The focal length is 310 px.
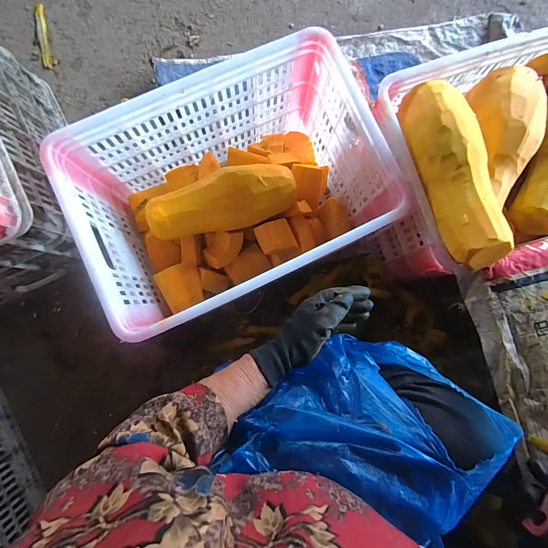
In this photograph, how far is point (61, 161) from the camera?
1.591 ft

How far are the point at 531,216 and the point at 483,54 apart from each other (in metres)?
0.284

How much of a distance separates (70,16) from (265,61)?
62.9 cm

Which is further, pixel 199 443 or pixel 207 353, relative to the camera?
pixel 207 353

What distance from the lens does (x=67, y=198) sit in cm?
46.0

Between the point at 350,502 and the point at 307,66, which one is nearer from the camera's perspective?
the point at 350,502

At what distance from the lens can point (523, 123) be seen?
1.585 feet

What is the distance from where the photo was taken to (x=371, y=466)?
0.306m

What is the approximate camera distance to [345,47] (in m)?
0.801

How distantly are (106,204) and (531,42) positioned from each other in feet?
2.660

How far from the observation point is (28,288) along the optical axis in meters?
0.678

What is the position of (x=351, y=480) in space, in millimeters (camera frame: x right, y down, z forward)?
(76, 202, 300)

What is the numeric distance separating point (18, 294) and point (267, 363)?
636mm

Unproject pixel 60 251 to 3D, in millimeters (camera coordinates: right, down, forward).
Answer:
(-406, -43, 582)

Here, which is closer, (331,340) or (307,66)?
(331,340)

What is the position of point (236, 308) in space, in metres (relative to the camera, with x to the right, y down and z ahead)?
(-0.087, 0.080, 0.706)

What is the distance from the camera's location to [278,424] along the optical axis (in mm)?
338

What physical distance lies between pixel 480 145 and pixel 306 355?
0.400m

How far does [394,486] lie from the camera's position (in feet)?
0.973

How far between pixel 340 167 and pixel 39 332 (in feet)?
2.560

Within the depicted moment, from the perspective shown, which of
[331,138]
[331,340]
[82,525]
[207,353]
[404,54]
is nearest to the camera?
[82,525]

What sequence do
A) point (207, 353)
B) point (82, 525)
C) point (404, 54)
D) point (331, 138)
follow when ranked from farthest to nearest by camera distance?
point (404, 54) > point (207, 353) > point (331, 138) > point (82, 525)

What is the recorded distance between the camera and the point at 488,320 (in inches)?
17.70
